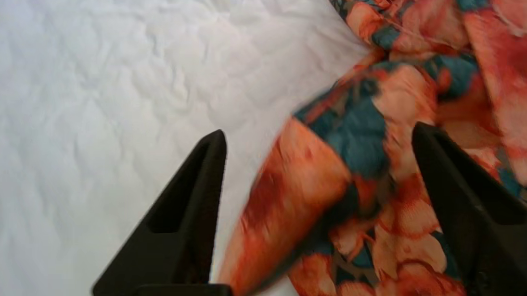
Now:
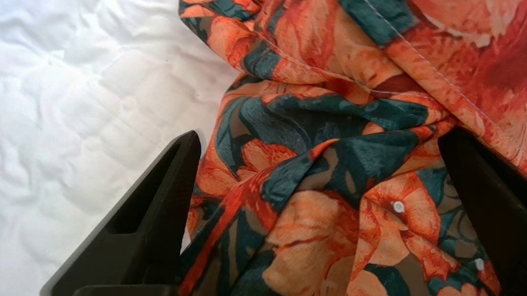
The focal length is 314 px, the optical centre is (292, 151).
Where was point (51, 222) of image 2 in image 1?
[195, 131]
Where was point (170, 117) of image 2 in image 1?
[297, 77]
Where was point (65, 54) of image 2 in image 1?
[230, 16]
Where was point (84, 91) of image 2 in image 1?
[239, 44]
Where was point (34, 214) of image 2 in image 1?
[185, 122]
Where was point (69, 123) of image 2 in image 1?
[223, 64]
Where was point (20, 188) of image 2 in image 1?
[180, 101]
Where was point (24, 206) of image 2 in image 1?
[180, 114]
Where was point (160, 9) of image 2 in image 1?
out of view
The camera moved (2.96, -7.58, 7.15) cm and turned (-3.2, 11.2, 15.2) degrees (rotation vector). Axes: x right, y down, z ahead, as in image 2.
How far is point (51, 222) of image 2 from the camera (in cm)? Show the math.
Match in image 1: (195, 131)
Lens distortion: small
With the camera's turn undone = (195, 131) rotated by (3.2, -11.2, -15.2) degrees = (118, 148)
Disparity in y = 148 − 222 = -74 px
Pixels from centre = 148 − 151 = -3 px
Depth = (focal length × move down − pixels from centre × move ahead) ÷ disparity = (314 × (-7.58) − (-3) × 7.15) ÷ (-74) = (-2380.12 − (-21.45)) ÷ (-74) = -2358.67 ÷ (-74) = 31.9 cm
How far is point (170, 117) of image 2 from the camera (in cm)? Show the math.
Match in image 1: (297, 77)
Lens distortion: small
With the camera's turn undone = (297, 77) rotated by (3.2, -11.2, -15.2) degrees = (212, 66)
Disparity in y = 66 − 117 = -51 px
Pixels from centre = 66 − 151 = -85 px
Depth = (focal length × move down − pixels from centre × move ahead) ÷ disparity = (314 × (-7.58) − (-85) × 7.15) ÷ (-51) = (-2380.12 − (-607.75)) ÷ (-51) = -1772.37 ÷ (-51) = 34.8 cm
